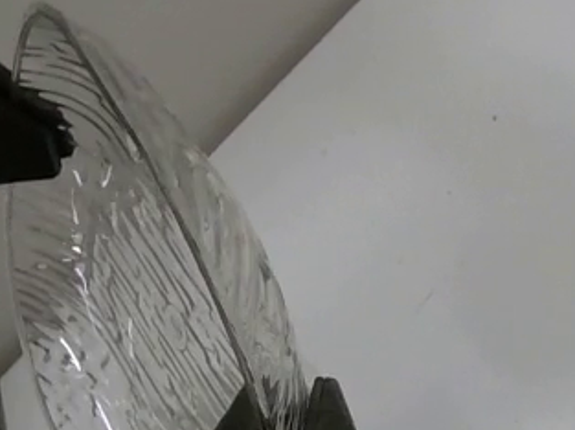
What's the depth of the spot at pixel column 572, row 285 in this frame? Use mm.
Approx. 412mm.
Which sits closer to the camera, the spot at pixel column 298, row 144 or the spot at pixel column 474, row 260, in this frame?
The spot at pixel column 474, row 260.
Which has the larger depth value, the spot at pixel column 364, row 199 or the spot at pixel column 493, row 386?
The spot at pixel column 364, row 199.
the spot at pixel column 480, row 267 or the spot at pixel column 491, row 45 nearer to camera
The spot at pixel column 480, row 267.
